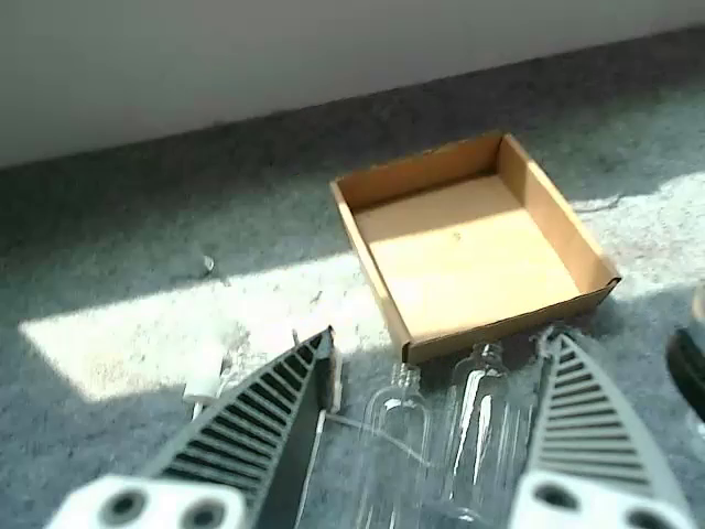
How far is pixel (133, 153) from me, looking through this camera in metres? Roughly is fine.
=> approximately 0.49 m
Distance of pixel (38, 78) from the lens in metres? Roughly is fine.
=> approximately 0.41 m
Estimate depth: pixel (527, 50). Use metres. Roughly is fine.
=> approximately 0.51 m
Looking at this photo, is pixel (54, 285) or pixel (140, 433) farther from where the picture was taken?
=> pixel (54, 285)
How far is pixel (295, 272) from where the picture was taken in metres? Roughly is fine.
=> approximately 0.40 m
